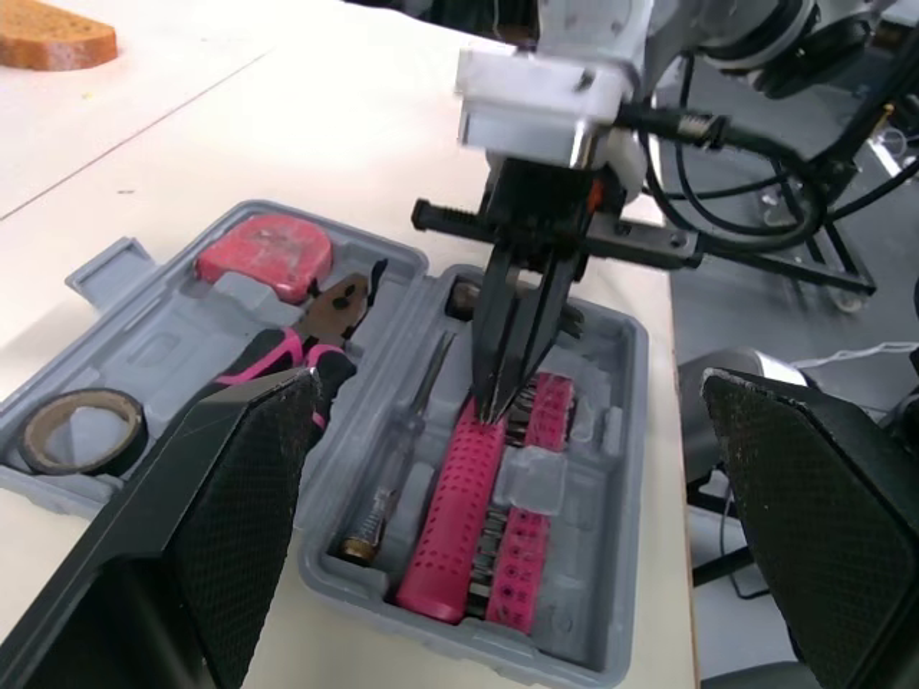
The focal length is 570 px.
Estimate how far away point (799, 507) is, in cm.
7.4
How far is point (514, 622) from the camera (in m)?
0.193
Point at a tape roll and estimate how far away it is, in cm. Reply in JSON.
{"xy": [71, 427], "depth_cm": 21.9}
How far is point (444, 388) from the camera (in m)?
0.265
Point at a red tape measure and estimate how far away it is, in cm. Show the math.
Location: (264, 247)
Edges: (217, 239), (329, 270)
Apparent span = sqrt((329 - 217)^2 + (270 - 239)^2) = 116 px
Real span: about 6.0 cm
Depth = focal length * real span / apparent span = 570 * 6.0 / 116 = 29.5 cm
